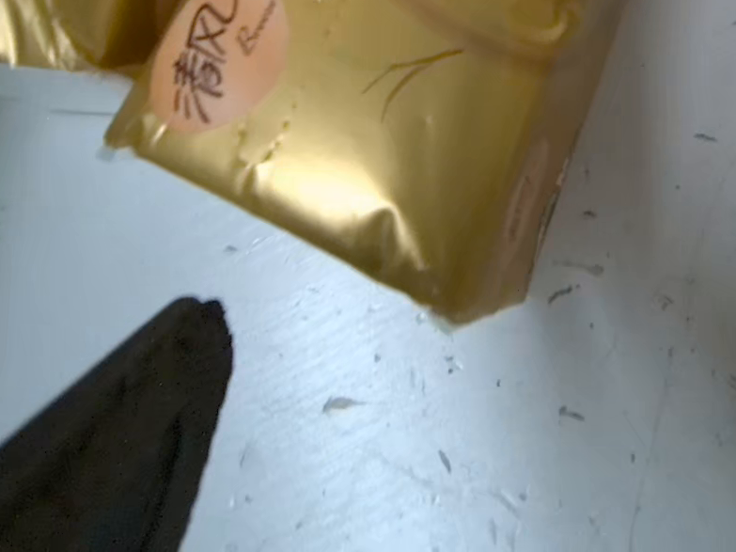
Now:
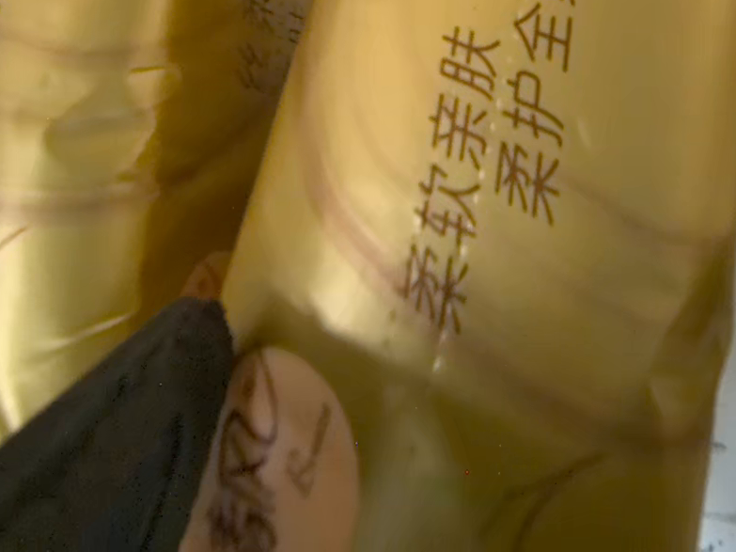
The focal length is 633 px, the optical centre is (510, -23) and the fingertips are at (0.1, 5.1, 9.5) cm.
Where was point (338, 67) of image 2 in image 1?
out of view
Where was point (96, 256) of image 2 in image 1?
out of view
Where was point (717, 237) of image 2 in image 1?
out of view
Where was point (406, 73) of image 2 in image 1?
out of view
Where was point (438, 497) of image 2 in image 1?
[341, 63]
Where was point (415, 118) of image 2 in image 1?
out of view
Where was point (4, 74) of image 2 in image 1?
out of view
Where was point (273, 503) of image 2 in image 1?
[223, 57]
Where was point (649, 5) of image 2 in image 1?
out of view
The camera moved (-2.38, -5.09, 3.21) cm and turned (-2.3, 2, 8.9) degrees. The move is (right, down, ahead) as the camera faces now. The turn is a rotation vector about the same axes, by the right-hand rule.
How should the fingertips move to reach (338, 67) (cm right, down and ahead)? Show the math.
In image 1: out of view, so can't triangulate
Depth ~ 10.8 cm
Right of the camera = (x - centre x) * depth / focal length = (338 - 510) * 10.8 / 633 = -2.9 cm
Down from the camera = (y - centre y) * depth / focal length = (67 - (-23)) * 10.8 / 633 = 1.5 cm
From the fingertips = (right, down, depth) - fingertips = (-2.9, 1.5, 10.8) - (0.1, 5.1, 9.5) = (-3.0, -3.6, 1.3) cm
Between the fingers? no
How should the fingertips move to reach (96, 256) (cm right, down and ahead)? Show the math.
In image 1: out of view, so can't triangulate
Depth ~ 10.7 cm
Right of the camera ~ -7.0 cm
Down from the camera ~ 4.4 cm
From the fingertips = (right, down, depth) - fingertips = (-7.0, 4.4, 10.7) - (0.1, 5.1, 9.5) = (-7.1, -0.7, 1.2) cm
Between the fingers? no
